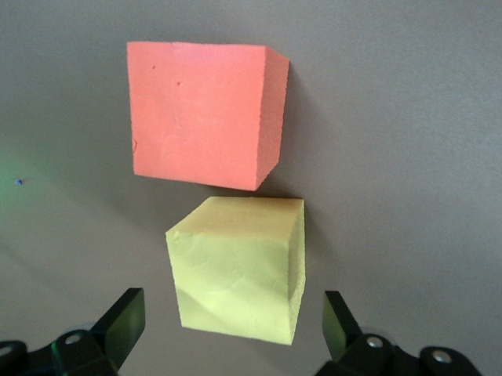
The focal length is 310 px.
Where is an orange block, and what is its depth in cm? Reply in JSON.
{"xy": [205, 113], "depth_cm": 12.8}
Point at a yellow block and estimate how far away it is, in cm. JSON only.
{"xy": [236, 265], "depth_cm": 14.3}
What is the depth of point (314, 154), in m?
0.18
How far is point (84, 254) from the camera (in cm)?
25.5
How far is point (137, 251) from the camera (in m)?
0.24
